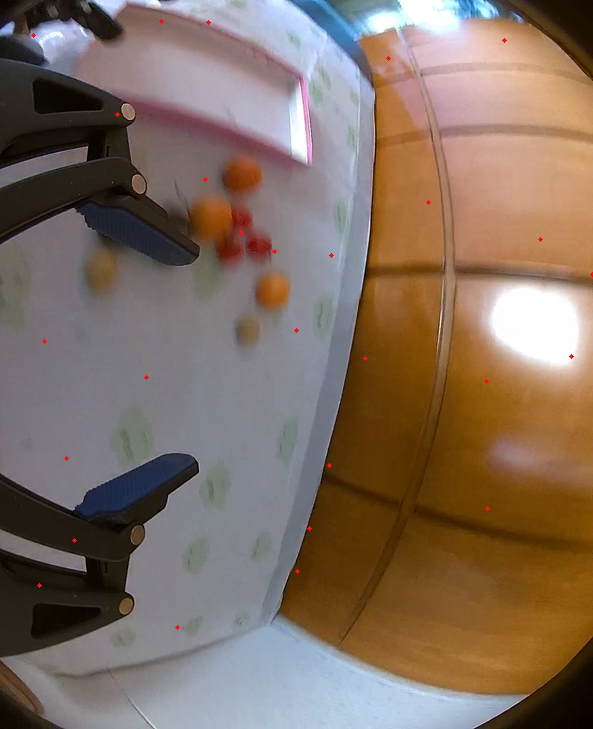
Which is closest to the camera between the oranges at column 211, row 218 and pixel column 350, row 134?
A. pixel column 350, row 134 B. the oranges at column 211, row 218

B. the oranges at column 211, row 218

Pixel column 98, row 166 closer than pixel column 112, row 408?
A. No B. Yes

B. Yes

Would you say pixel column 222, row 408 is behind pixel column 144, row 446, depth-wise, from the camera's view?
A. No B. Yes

B. Yes

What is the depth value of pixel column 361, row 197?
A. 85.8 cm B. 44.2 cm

B. 44.2 cm

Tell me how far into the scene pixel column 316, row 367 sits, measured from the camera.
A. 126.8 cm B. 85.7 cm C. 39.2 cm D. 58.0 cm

C. 39.2 cm

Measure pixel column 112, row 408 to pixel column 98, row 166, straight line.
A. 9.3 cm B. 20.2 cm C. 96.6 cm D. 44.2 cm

B. 20.2 cm

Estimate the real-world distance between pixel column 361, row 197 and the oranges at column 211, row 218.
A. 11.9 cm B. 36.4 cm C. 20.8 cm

B. 36.4 cm

